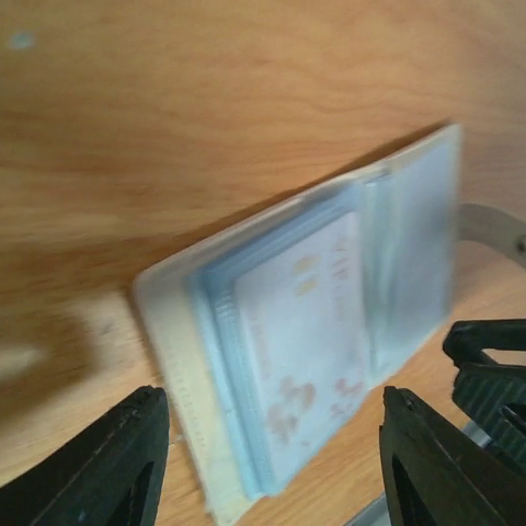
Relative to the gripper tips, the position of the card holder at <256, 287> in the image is higher.
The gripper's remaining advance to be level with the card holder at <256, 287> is 3.4 cm.
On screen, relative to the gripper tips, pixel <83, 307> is higher.
